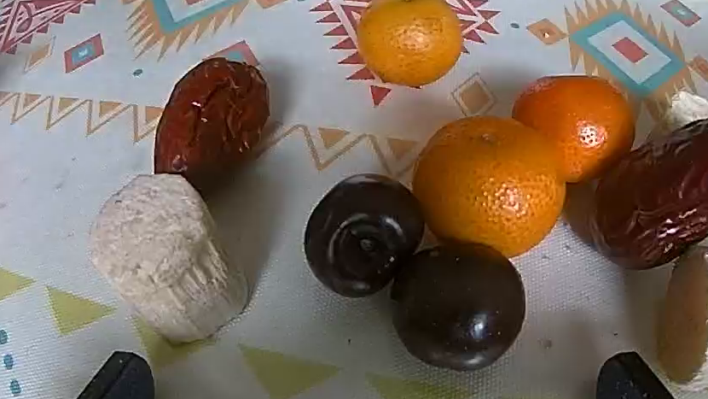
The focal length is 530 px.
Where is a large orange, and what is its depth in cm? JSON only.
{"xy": [485, 184], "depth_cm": 11.2}
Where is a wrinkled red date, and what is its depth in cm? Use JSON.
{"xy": [670, 192], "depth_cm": 10.4}
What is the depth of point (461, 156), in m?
0.115
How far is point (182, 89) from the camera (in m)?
0.137
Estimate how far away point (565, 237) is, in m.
0.138
